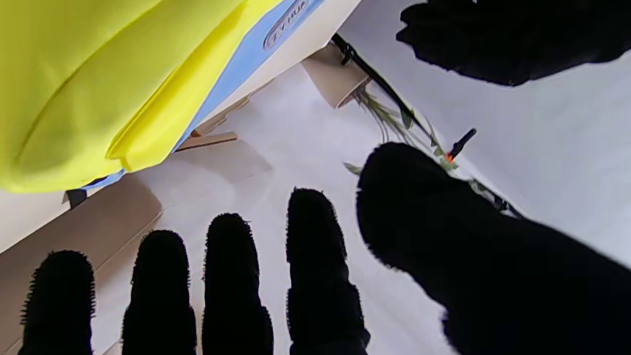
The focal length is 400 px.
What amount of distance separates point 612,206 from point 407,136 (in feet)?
1.68

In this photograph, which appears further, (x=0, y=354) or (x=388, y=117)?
(x=388, y=117)

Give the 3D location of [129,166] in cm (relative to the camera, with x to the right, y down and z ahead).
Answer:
(-11.6, -0.7, 23.9)

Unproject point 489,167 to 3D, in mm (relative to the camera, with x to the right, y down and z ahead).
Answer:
(445, -26, 1107)

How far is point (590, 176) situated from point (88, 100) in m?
1.15

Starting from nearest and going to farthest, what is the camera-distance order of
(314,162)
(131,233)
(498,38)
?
1. (498,38)
2. (131,233)
3. (314,162)

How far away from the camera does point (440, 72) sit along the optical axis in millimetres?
1035

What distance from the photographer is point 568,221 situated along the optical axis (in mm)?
1097

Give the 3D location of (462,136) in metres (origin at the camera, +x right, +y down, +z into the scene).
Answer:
(0.359, -0.102, 1.054)

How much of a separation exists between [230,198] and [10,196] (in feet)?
1.19

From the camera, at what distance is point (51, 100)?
125mm

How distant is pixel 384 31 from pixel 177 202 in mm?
709

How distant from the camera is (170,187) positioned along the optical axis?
0.61 meters

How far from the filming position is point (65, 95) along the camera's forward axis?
12.4 centimetres

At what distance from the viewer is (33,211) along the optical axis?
1.250 ft

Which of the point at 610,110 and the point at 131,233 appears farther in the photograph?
the point at 610,110

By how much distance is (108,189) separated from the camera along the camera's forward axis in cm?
55.1

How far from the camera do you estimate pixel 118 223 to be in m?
0.53

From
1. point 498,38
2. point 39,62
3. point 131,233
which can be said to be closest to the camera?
point 39,62

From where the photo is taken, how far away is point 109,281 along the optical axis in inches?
19.06

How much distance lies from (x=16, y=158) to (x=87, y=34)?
57mm

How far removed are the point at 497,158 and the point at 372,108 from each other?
359 mm

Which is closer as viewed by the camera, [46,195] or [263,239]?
[46,195]
